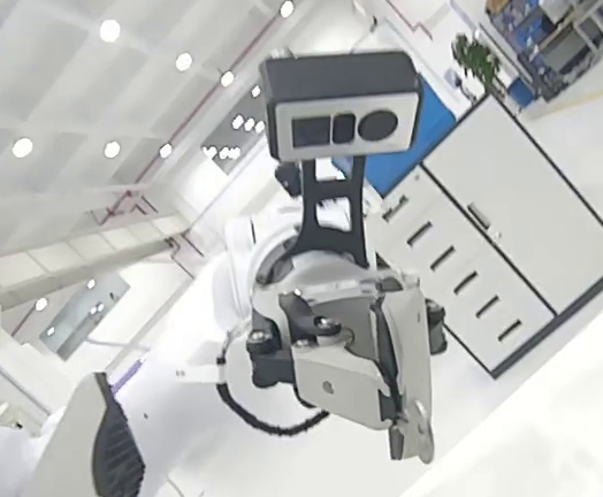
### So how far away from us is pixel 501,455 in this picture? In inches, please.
Along the camera's viewing axis, pixel 501,455 is 17.1 in out.

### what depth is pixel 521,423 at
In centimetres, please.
In this image, the depth of pixel 521,423 is roughly 44.8 cm.

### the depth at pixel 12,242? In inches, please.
The range from the camera to pixel 12,242 is 224.8 in.

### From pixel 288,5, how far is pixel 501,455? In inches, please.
The straight-line distance between pixel 288,5 and pixel 501,455 is 247.4 in.

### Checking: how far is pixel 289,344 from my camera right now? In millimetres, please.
The distance between the lens and pixel 289,344 is 228 mm.

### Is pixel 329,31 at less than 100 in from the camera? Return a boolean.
false

